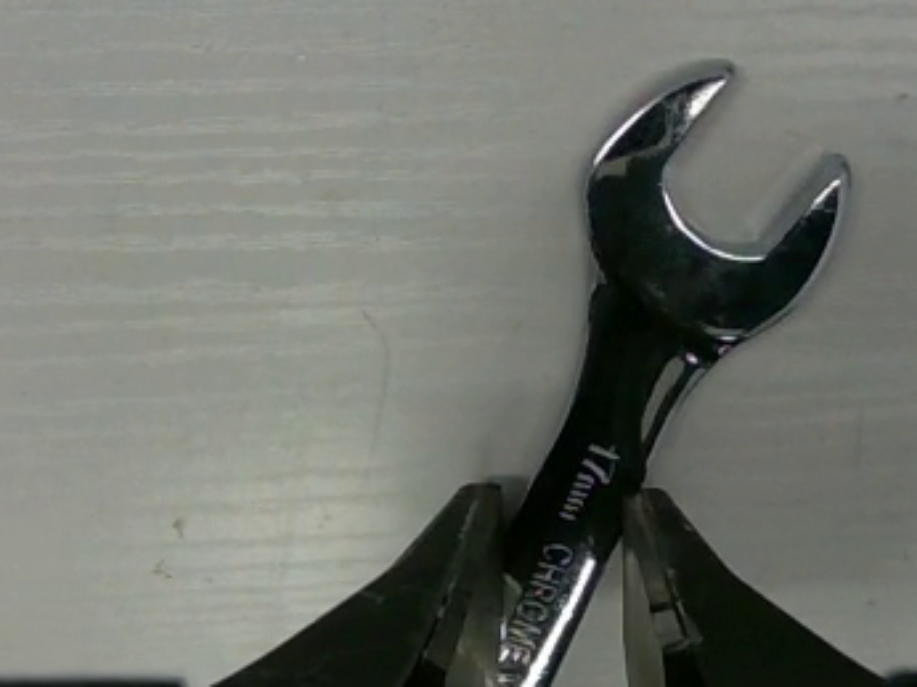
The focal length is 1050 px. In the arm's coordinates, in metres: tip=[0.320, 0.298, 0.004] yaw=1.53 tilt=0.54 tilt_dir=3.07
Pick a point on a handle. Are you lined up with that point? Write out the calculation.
Handle: pixel (642, 367)
Where the gripper would land: (561, 510)
Error right in the image ~ 0.011 m
Error up in the image ~ 0.022 m
Image right, in the arm's axes = (cos(yaw), sin(yaw)) = (cos(1.53), sin(1.53)) = (0.041, 0.999)
Image up, in the arm's axes = (-sin(yaw), cos(yaw)) = (-0.999, 0.041)
Move = error right * image right + error up * image up = 0.011 * (0.041, 0.999) + 0.022 * (-0.999, 0.041) = (-0.022, 0.012) m
New position = tip + move = (0.320, 0.298) + (-0.022, 0.012) = (0.298, 0.310) m
Distance to move = sqrt((-0.022)**2 + 0.012**2) = 0.025 m
Lined up (within 0.02 m)? 0.025 >= 0.02, so no
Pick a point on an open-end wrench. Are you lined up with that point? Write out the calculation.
Open-end wrench: pixel (679, 301)
Where the gripper would land: (561, 510)
Error right in the image ~ 0.016 m
Error up in the image ~ 0.032 m
Image right, in the arm's axes = (cos(yaw), sin(yaw)) = (cos(1.53), sin(1.53)) = (0.041, 0.999)
Image up, in the arm's axes = (-sin(yaw), cos(yaw)) = (-0.999, 0.041)
Move = error right * image right + error up * image up = 0.016 * (0.041, 0.999) + 0.032 * (-0.999, 0.041) = (-0.031, 0.017) m
New position = tip + move = (0.320, 0.298) + (-0.031, 0.017) = (0.289, 0.315) m
Distance to move = sqrt((-0.031)**2 + 0.017**2) = 0.035 m
Lined up (within 0.02 m)? 0.035 >= 0.02, so no
